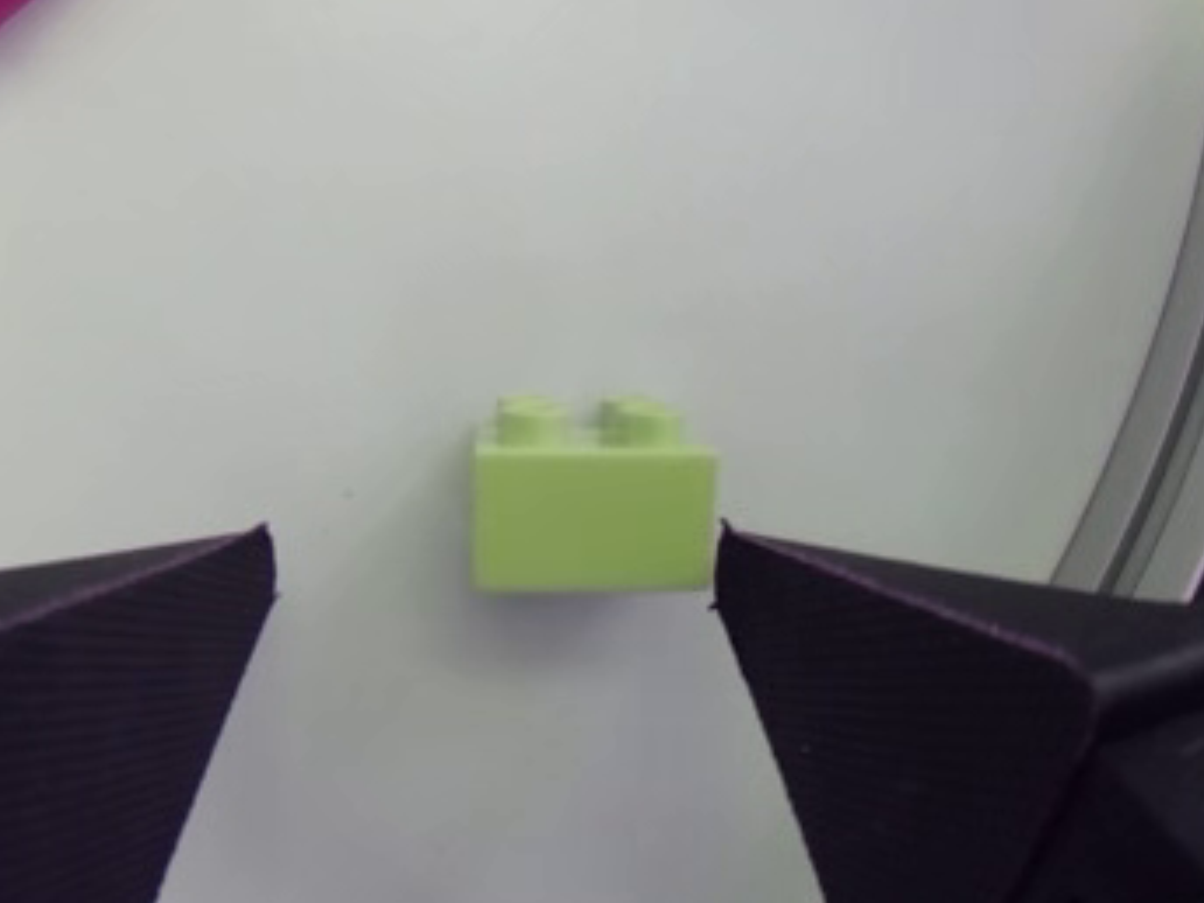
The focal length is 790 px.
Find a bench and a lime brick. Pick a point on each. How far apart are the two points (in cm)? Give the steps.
Bench: at (453, 124), depth ≈ 12.9 cm
Lime brick: at (596, 502), depth ≈ 9.7 cm
Offset in the image plane ≈ 6.0 cm
Depth offset = 12.9 - 9.7 = 3.2 cm
Straight-line distance = √(offset in the image plane² + depth offset²) = √(6.0² + 3.2²) = 6.8 cm
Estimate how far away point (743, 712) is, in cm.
13.2
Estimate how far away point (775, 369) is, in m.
0.13
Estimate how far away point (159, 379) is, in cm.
13.0
